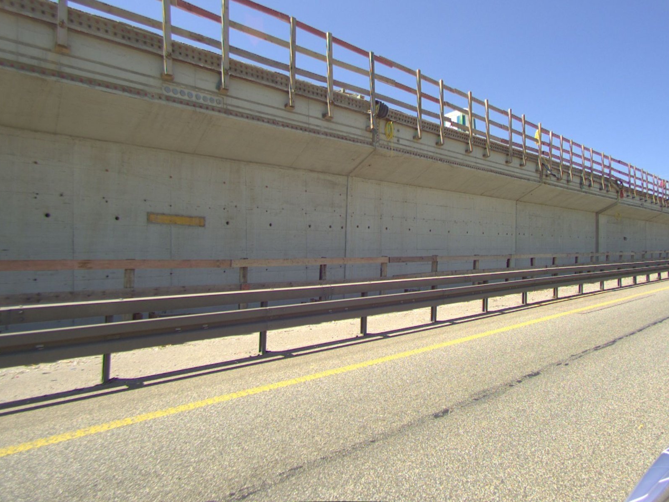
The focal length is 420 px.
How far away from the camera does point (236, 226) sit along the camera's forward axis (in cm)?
984

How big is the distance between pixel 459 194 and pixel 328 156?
6.73 metres

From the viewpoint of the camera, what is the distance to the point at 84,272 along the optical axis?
311 inches

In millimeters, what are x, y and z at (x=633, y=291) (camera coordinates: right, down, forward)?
(9844, 1299, 13482)

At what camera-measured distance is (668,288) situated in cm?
1490

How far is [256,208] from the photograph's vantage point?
10163mm

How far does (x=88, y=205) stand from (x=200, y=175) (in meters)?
2.29

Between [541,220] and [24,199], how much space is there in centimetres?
1971

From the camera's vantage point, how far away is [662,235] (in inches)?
1299

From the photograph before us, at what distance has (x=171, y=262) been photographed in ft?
24.1

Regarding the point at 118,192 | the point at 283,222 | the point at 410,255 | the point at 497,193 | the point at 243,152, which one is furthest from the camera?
the point at 497,193

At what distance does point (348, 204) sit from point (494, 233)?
26.3 ft

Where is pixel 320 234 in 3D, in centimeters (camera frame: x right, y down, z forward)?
(-37, -45, 1136)

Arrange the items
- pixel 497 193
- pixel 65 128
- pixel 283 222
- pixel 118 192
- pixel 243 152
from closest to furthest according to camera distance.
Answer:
pixel 65 128 → pixel 118 192 → pixel 243 152 → pixel 283 222 → pixel 497 193

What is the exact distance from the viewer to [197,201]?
9248mm

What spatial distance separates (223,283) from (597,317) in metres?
8.20

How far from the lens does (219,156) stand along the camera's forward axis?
31.3ft

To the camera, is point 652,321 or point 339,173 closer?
point 652,321

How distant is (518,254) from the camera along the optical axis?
49.5 ft

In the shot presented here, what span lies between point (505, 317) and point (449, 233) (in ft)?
21.5

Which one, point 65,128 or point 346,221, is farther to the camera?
point 346,221

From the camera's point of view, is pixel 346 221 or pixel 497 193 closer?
pixel 346 221

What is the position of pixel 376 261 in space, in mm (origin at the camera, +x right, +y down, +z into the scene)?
(1077, 261, 10576)
